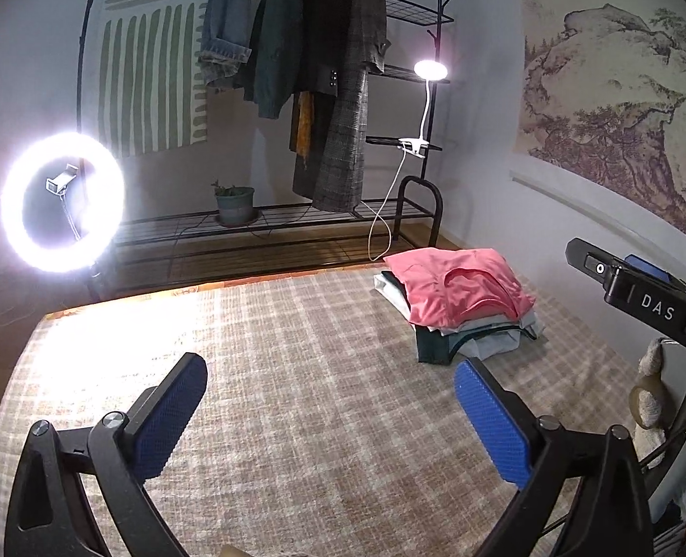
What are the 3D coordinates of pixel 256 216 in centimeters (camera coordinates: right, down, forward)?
(-32.7, -23.6, 109.0)

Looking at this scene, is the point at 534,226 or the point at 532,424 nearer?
the point at 532,424

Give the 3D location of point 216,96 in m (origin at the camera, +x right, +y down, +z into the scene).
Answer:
(-0.548, -0.806, 1.054)

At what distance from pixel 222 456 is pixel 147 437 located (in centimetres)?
27.8

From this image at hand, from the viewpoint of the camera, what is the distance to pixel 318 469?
10.85 inches

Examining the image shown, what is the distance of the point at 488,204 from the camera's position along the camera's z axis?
1.363 meters

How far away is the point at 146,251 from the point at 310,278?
1.112m

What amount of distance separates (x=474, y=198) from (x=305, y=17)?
1.196 metres

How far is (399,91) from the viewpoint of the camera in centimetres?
134.9

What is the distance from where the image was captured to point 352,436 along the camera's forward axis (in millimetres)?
317

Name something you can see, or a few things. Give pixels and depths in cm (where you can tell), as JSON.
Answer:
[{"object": "lit white clip-on lamp", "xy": [429, 69], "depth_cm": 75.8}, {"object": "glowing white ring light", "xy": [63, 202]}, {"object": "beige-and-white checked woven cover", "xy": [277, 403], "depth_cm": 34.7}, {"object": "black metal clothes rack", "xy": [401, 73], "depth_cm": 88.8}, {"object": "pink folded shirt", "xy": [458, 284], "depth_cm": 46.4}]

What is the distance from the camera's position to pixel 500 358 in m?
0.434

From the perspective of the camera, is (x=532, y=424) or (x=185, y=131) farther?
(x=185, y=131)

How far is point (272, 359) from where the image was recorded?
0.409 meters

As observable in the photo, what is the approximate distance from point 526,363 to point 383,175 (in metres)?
1.404

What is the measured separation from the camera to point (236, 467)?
10.41 inches

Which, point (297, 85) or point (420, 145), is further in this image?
point (420, 145)

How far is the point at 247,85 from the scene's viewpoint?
2.306ft
